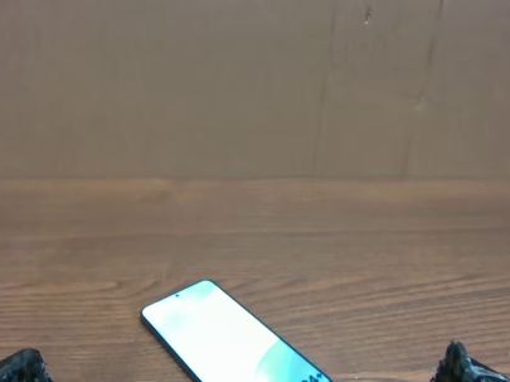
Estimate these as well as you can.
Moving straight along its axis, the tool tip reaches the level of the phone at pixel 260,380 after 0.145 m.
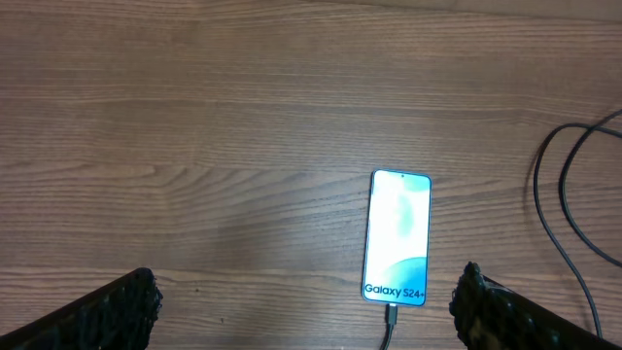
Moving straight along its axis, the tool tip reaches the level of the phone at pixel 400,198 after 0.270 m.
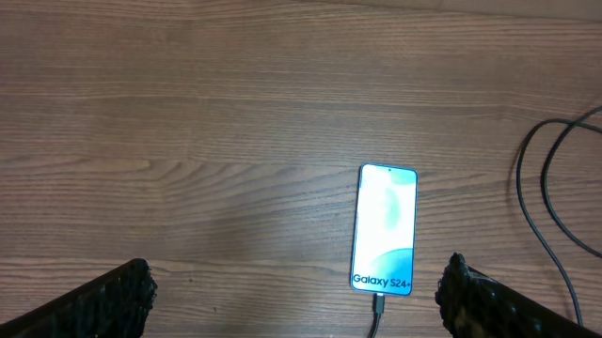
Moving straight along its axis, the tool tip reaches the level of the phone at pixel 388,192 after 0.270 m.
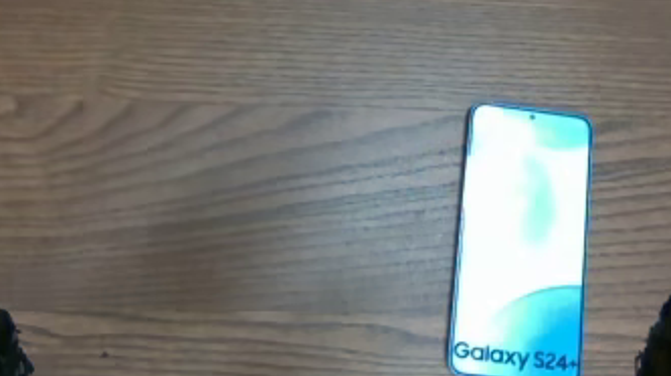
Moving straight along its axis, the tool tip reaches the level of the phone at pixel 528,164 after 0.270 m.
